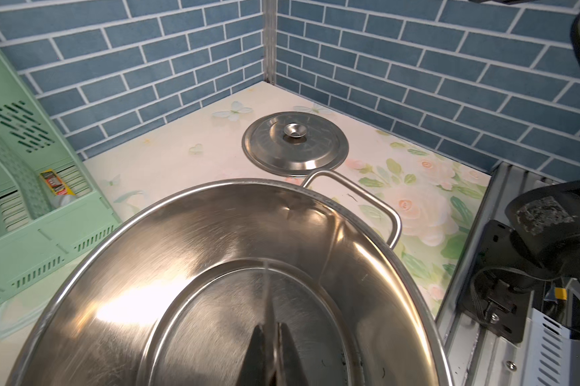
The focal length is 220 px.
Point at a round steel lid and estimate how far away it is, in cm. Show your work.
Location: (292, 142)
Opposite edges: (243, 137), (348, 152)
Apparent span = √((348 - 243)² + (152 - 137)²) = 106 px
Actual span ≈ 25.8 cm
Distance from the camera = focal length · actual span / apparent span = 220 · 25.8 / 106 = 53.5 cm
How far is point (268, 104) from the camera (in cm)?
68.7
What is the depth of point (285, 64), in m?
0.755
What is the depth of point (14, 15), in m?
0.366
